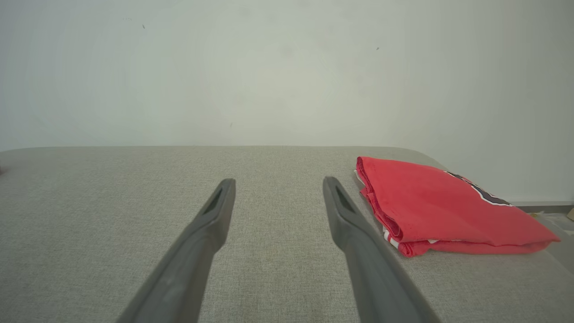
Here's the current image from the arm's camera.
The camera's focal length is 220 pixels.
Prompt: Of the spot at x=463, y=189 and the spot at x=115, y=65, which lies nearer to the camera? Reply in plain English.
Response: Should be the spot at x=463, y=189.

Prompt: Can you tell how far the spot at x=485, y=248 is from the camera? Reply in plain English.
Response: It's 24.9 cm away.

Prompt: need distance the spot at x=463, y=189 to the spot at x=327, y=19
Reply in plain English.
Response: Close to 47.3 cm.

